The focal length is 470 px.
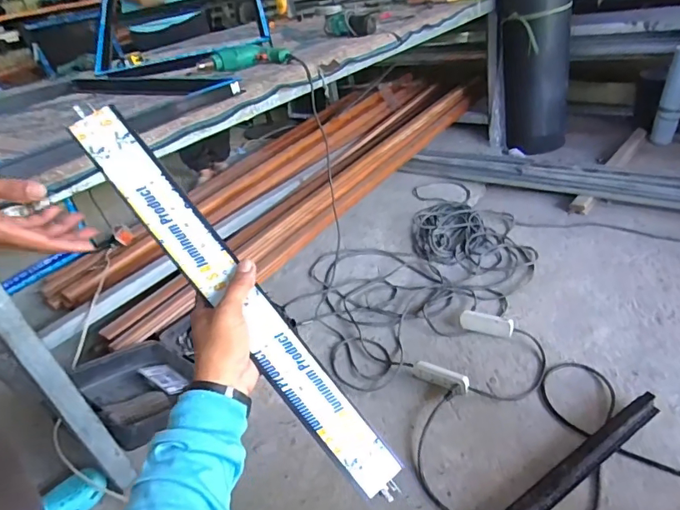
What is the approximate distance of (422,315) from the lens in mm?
1498

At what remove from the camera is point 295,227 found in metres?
2.061

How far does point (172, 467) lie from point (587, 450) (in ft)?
3.072

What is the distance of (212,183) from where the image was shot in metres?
2.678

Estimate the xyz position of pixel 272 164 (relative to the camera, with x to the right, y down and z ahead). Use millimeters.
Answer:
(-362, -494, 2670)

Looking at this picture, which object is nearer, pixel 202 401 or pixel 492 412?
pixel 202 401

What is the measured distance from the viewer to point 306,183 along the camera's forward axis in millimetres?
2297

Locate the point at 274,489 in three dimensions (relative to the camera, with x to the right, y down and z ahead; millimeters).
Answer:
(-148, 547, 1110)

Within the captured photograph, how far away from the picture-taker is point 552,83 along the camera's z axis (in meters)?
2.281

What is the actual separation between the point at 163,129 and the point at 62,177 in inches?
9.01

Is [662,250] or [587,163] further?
[587,163]

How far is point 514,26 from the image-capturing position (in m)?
2.227

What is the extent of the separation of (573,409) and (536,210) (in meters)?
1.070

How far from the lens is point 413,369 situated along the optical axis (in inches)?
50.89

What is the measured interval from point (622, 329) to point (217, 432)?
1262 millimetres

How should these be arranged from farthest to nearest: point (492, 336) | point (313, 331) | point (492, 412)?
point (313, 331) > point (492, 336) > point (492, 412)

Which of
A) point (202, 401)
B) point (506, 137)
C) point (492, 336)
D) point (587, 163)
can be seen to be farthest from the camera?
point (506, 137)

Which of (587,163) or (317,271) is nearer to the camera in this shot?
(317,271)

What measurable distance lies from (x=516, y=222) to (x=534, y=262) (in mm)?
304

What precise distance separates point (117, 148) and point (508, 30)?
7.517ft

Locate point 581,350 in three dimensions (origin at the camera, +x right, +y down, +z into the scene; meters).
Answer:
(0.683, 0.271, 1.266)

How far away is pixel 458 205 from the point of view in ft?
6.786

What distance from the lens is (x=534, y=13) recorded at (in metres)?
2.103
